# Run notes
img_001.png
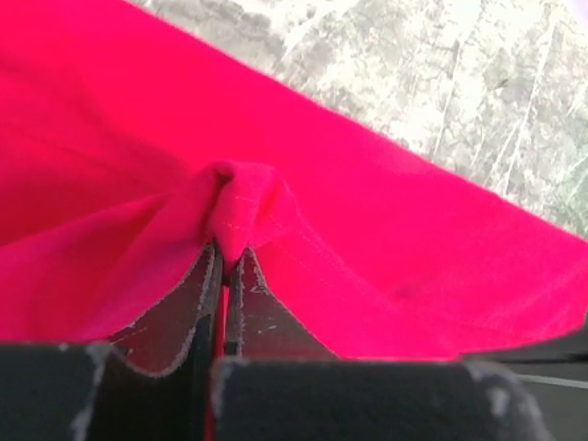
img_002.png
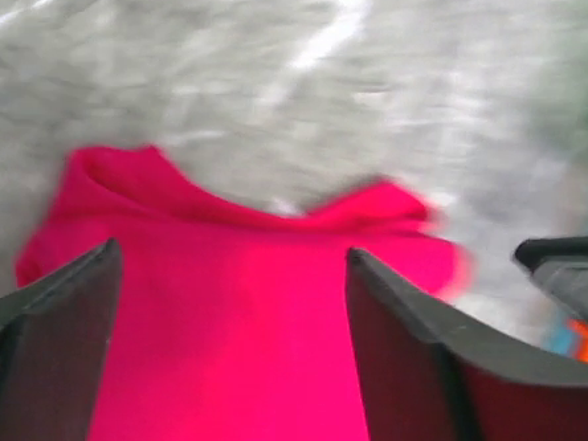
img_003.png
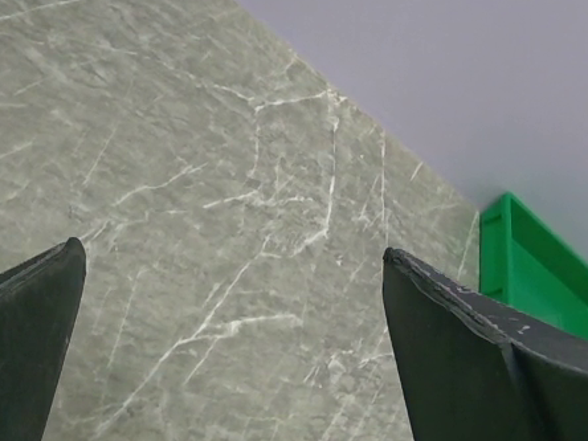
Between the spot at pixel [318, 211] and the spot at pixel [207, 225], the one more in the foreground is the spot at pixel [207, 225].
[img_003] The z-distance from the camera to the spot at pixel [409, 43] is 732 mm.
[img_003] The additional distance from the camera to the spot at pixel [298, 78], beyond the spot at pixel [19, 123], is 301 mm.
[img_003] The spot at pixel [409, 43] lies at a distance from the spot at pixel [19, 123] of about 525 mm.
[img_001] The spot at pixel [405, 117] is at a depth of 325 mm.
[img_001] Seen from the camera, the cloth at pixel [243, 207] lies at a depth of 159 mm.
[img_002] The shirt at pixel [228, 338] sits 253 mm from the camera.
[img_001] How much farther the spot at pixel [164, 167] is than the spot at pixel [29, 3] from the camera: 52 mm.
